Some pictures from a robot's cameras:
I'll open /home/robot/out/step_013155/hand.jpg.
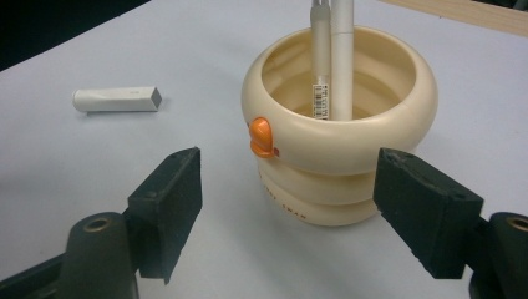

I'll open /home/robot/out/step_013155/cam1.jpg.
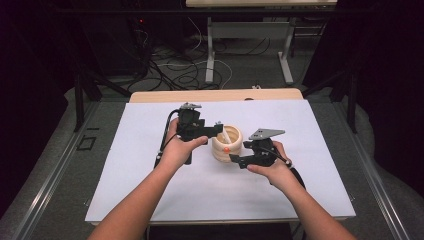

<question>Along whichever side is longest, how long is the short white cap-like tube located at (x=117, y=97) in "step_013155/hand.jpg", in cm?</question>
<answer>9.1 centimeters</answer>
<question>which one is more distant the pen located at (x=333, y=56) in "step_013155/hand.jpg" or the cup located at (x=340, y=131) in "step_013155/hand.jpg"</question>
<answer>the pen</answer>
